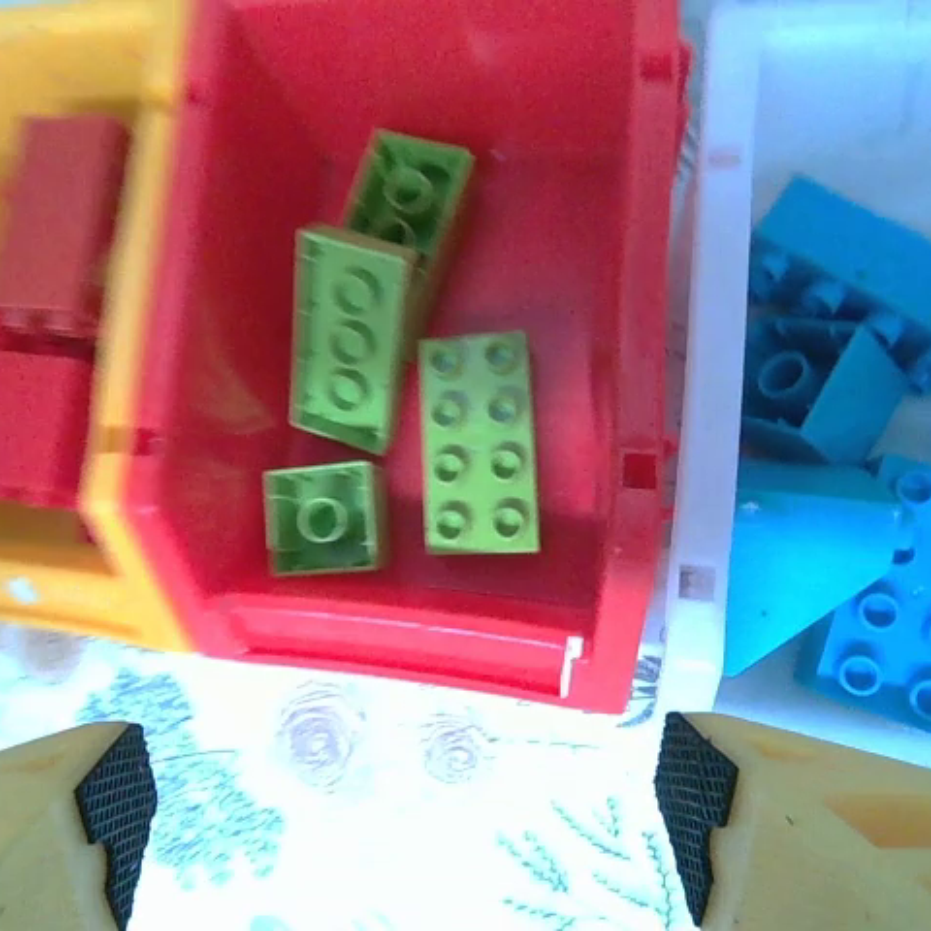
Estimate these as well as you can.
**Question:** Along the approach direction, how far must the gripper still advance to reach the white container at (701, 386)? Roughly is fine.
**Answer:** 7 centimetres

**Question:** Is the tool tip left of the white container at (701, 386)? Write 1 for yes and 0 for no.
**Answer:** 1

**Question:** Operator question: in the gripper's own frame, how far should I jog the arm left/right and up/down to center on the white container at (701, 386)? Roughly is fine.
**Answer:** 6 centimetres to the right, then 2 centimetres up

